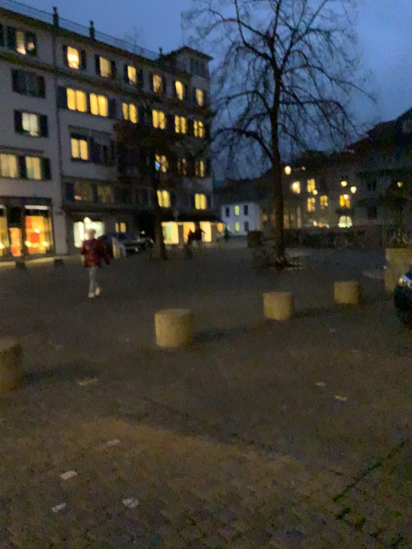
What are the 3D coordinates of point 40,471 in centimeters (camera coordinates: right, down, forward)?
(-97, 120, 272)

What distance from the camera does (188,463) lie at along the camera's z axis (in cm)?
279

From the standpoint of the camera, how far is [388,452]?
289 centimetres

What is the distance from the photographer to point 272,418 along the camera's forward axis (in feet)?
11.6

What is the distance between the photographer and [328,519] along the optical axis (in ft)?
7.32

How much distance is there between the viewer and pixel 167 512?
227cm

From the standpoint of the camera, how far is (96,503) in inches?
92.8

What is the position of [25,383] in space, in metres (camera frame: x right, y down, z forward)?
(-1.70, 1.10, 4.38)

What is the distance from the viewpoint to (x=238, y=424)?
11.2 feet

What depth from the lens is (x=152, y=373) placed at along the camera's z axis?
4.73 meters

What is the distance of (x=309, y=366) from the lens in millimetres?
4891

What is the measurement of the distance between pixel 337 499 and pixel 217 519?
65 cm

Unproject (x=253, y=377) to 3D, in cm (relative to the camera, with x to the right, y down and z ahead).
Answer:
(48, 108, 457)

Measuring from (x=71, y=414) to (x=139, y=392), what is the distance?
703 millimetres
